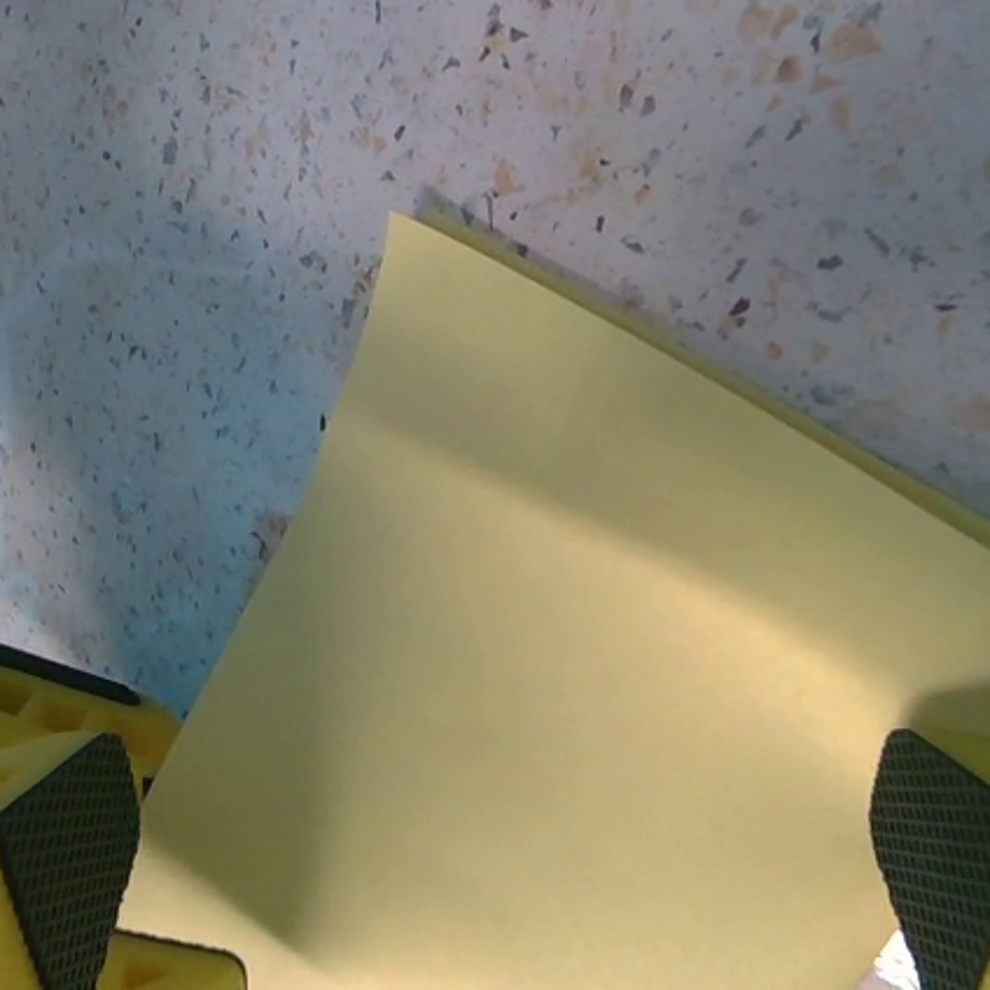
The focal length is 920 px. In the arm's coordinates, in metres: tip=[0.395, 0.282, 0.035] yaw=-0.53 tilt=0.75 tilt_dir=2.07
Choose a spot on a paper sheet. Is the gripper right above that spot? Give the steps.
Paper sheet: pixel (577, 652)
Spot straight below the gripper: (628, 704)
Offset right in the image ≈ -0.007 m
Offset up in the image ≈ 0.005 m
Image right, in the arm's axes = (cos(yaw), sin(yaw)) = (cos(-0.53), sin(-0.53)) = (0.863, -0.506)
Image up, in the arm's axes = (-sin(yaw), cos(yaw)) = (0.506, 0.863)
Move = offset right * image right + offset up * image up = -0.007 * (0.863, -0.506) + 0.005 * (0.506, 0.863) = (-0.004, 0.008) m
New position = tip + move = (0.395, 0.282) + (-0.004, 0.008) = (0.391, 0.290) m
Distance to move = sqrt((-0.004)^2 + 0.008^2) = 0.009 m
Lined up (within 0.02 m)? 0.009 < 0.02, so yes
